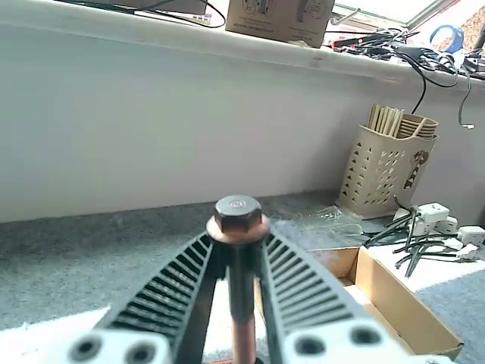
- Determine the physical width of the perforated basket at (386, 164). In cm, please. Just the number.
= 14.0
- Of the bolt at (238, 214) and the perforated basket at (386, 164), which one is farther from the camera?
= perforated basket
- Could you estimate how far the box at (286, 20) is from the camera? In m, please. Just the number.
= 0.512
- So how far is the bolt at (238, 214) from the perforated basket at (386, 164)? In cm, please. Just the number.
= 53.3
